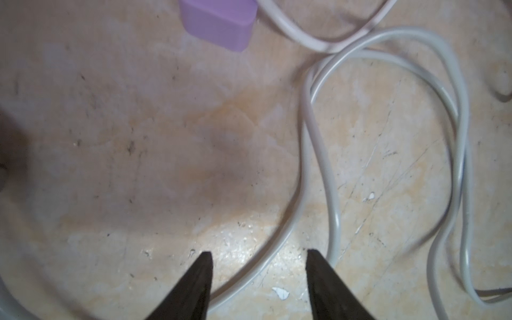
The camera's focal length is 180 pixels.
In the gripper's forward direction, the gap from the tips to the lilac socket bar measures 7.5 cm.
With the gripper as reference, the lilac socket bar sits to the left.
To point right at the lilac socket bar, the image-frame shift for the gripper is up.
